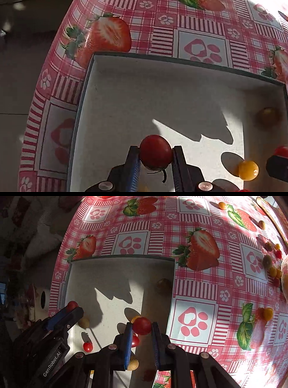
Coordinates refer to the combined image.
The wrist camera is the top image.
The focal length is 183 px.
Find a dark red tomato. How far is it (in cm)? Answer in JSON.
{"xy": [154, 151], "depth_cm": 11.1}
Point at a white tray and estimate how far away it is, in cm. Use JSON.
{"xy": [183, 91], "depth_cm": 19.2}
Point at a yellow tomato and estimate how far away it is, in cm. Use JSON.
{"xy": [248, 170], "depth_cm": 15.5}
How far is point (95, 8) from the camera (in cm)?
20.6
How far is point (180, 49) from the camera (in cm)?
21.5
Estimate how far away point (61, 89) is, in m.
0.163
